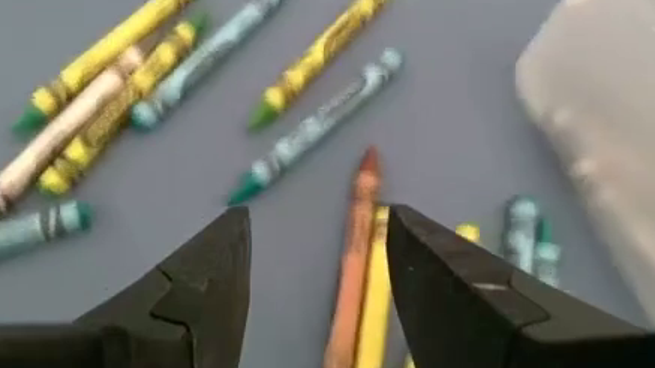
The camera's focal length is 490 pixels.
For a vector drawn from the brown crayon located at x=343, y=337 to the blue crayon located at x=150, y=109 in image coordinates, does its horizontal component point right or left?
Left.
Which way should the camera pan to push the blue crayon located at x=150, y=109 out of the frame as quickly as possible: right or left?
Right.
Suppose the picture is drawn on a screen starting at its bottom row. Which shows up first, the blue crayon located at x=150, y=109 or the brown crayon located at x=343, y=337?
The brown crayon.
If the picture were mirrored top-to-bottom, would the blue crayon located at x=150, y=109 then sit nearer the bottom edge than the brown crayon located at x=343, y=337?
Yes.
